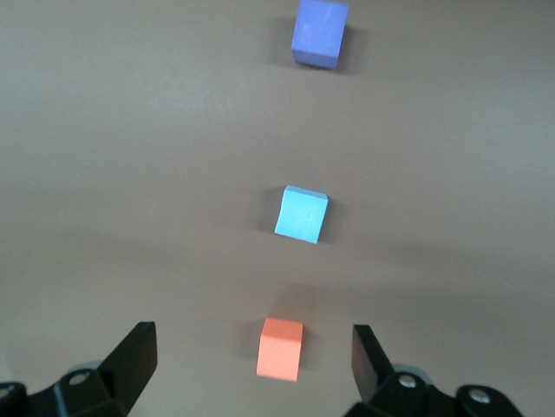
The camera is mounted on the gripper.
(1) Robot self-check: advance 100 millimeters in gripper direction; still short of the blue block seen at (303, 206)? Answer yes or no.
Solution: yes
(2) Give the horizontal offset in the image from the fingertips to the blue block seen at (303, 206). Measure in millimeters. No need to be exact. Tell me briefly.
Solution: About 46 millimeters right, I think.
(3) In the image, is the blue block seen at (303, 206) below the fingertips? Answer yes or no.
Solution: No.
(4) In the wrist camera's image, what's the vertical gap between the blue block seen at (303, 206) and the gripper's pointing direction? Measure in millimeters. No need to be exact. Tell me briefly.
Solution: About 31 millimeters up.
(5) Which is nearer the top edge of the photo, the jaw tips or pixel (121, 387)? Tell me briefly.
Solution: The jaw tips are closer to the top edge than pixel (121, 387).
